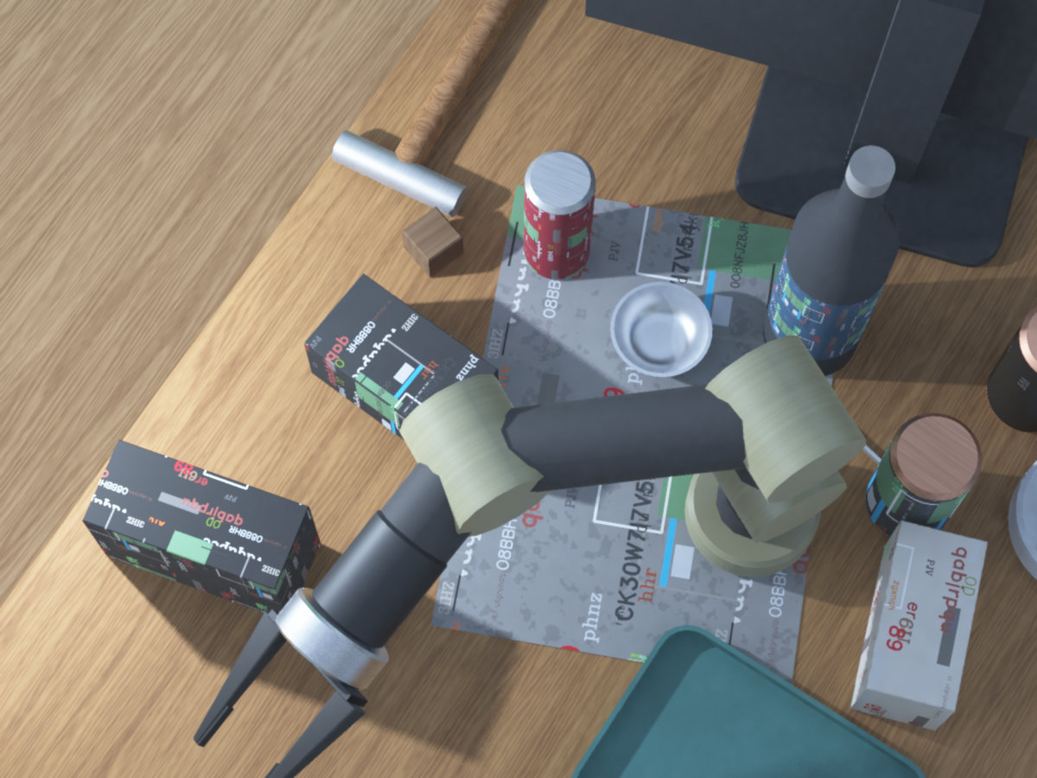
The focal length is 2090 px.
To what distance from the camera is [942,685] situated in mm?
1488

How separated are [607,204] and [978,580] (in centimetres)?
42.9

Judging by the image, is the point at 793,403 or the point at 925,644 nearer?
the point at 793,403

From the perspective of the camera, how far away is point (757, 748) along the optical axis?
5.067 ft

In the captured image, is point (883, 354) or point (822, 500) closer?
point (822, 500)

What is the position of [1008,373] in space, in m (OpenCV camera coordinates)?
(0.368, -0.011, 1.572)

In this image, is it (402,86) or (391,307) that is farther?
(402,86)

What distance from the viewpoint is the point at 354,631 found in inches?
55.52

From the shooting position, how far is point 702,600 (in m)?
1.585

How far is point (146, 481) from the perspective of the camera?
59.56 inches

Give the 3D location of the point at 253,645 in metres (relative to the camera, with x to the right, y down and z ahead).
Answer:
(-0.185, 0.179, 1.464)

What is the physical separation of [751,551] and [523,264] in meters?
0.302

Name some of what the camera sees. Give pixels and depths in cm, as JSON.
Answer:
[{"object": "hammer", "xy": [429, 122], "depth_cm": 169.3}, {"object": "box", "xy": [919, 626], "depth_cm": 150.3}]

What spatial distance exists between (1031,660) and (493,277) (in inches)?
20.10

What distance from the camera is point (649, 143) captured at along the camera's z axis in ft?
5.628

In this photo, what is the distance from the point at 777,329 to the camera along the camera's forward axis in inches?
63.13

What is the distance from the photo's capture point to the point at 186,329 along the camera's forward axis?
2332mm

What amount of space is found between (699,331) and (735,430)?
11.20 inches
